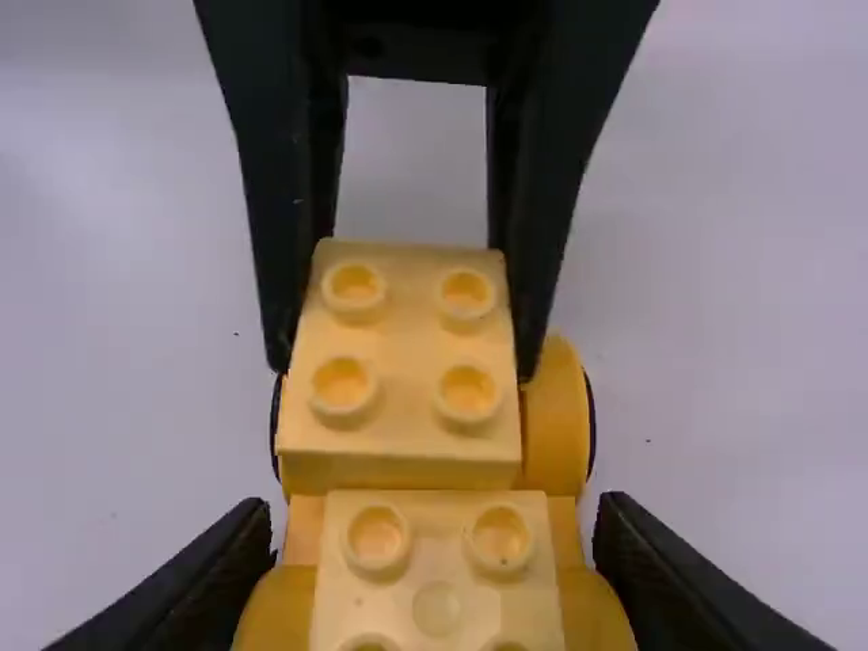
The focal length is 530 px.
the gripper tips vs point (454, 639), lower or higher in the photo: higher
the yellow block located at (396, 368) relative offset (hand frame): left: 0.006 m, then up: 0.034 m, then back: 0.003 m
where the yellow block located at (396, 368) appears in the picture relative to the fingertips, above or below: above
